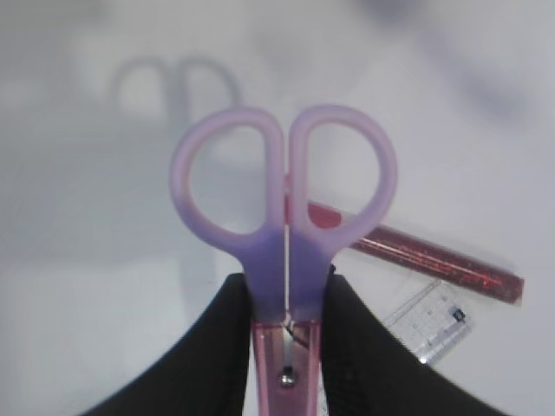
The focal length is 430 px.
depth at the spot at column 430, row 91: 0.198m.
the spot at column 536, row 112 range from camera: 0.203m.
real distance the spot at column 217, row 152 to the spot at column 476, row 123: 0.122m.
depth reading for the spot at column 476, row 123: 0.202m.
depth reading for the spot at column 351, row 61: 0.193m.
est. distance the spot at column 430, row 91 to the spot at column 243, row 146: 0.090m.
